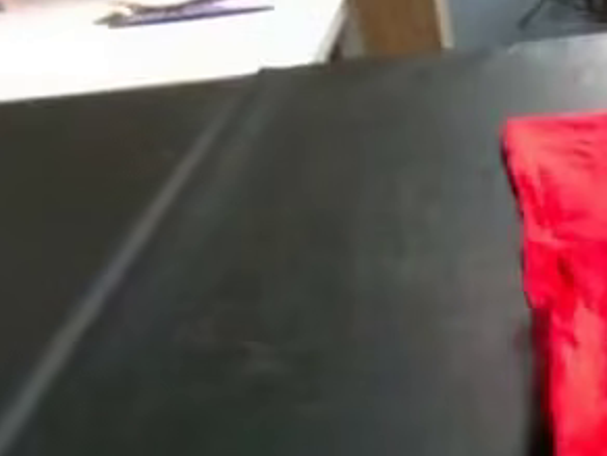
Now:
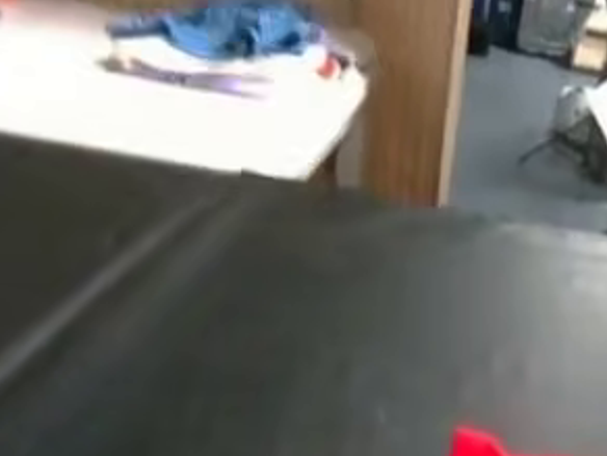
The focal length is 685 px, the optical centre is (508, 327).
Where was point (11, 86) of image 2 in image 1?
[37, 62]
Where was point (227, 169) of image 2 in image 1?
[246, 72]
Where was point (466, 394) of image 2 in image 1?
[505, 183]
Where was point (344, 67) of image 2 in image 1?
out of view
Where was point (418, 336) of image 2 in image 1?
[452, 152]
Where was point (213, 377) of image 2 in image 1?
[290, 223]
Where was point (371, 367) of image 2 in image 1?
[418, 184]
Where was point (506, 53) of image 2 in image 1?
out of view
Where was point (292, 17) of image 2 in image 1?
out of view
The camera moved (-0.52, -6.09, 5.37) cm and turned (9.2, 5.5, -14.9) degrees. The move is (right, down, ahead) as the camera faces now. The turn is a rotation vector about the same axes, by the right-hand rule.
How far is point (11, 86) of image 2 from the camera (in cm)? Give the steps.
Same point in image 1: (37, 62)
Lens distortion: too large to triangulate
Depth by eye: about 68.6 cm
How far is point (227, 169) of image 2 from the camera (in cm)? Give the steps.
Same point in image 1: (246, 72)
Lens distortion: small
Without the rotation = (246, 72) rotated by (-9.2, -5.5, 14.9) degrees = (245, 118)
Parallax in y = 118 - 169 = -51 px
Pixels from centre = 118 - 327 = -209 px
Depth = (focal length * move down - pixels from centre * move ahead) / parallax = (685 * (-6.09) - (-209) * 5.37) / (-51) = (-4171.65 - (-1122.33)) / (-51) = -3049.32 / (-51) = 59.8 cm
